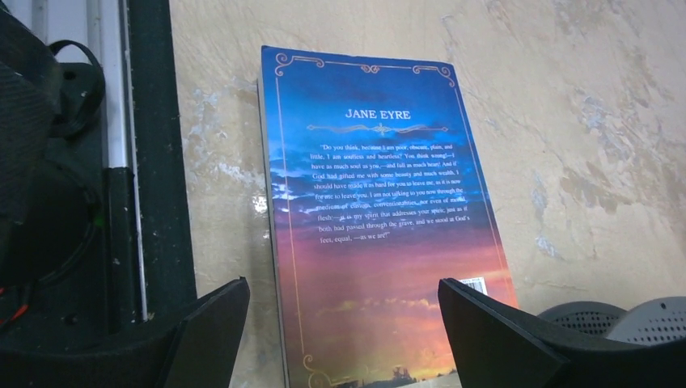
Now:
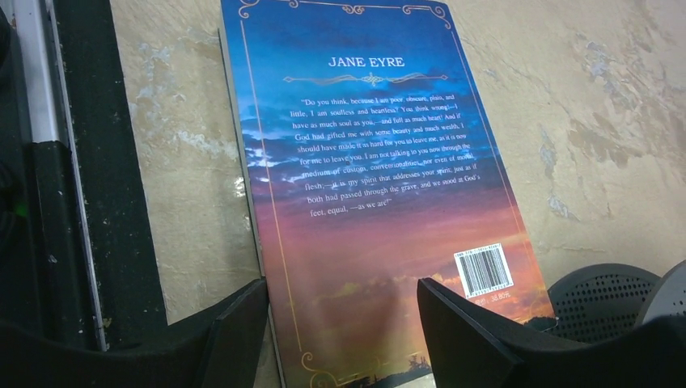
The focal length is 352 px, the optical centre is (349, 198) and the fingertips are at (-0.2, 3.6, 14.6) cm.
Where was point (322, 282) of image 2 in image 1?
[326, 298]
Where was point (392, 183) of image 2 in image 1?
[391, 219]
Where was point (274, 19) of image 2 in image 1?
[303, 77]
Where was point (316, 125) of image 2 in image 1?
[331, 167]
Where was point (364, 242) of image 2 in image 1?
[363, 267]
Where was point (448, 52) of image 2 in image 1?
[450, 107]
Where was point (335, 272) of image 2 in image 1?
[337, 290]
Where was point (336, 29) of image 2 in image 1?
[354, 85]
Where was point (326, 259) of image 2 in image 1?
[330, 279]
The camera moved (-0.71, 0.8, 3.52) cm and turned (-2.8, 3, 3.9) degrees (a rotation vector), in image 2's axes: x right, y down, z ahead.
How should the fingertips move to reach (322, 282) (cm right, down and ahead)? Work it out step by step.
In image 1: (326, 298)
Lens distortion: small
Without the rotation = (326, 298) rotated by (2.8, -3, -3.9) degrees = (314, 282)
Disparity in x = 314 - 322 = -8 px, too small to triangulate
Depth by eye ≈ 15.4 cm
Right of the camera = (x - centre x) * depth / focal length = (322 - 349) * 15.4 / 352 = -1.2 cm
Down from the camera = (y - centre y) * depth / focal length = (282 - 198) * 15.4 / 352 = 3.7 cm
Offset = (right, down, depth) - fingertips = (-1.2, 3.7, 15.4) - (-0.2, 3.6, 14.6) = (-1.0, 0.1, 0.8) cm
Between the fingers? maybe
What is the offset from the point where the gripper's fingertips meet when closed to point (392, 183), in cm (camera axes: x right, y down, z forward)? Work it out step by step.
In image 1: (391, 219)
Lens distortion: small
Without the rotation = (391, 219) rotated by (2.8, -3, -3.9) degrees = (373, 199)
Disparity in x = 373 - 392 = -19 px
Pixels from centre = 373 - 349 = 24 px
Depth = (focal length * move right - pixels from centre * move ahead) / disparity = (352 * (-0.71) - 24 * 3.52) / (-19) = (-249.92 - 84.48) / (-19) = -334.4 / (-19) = 17.6 cm
Right of the camera = (x - centre x) * depth / focal length = (392 - 349) * 17.6 / 352 = 2.2 cm
Down from the camera = (y - centre y) * depth / focal length = (183 - 198) * 17.6 / 352 = -0.8 cm
Offset = (right, down, depth) - fingertips = (2.2, -0.8, 17.6) - (-0.2, 3.6, 14.6) = (2.4, -4.4, 3.0) cm
Between the fingers? no
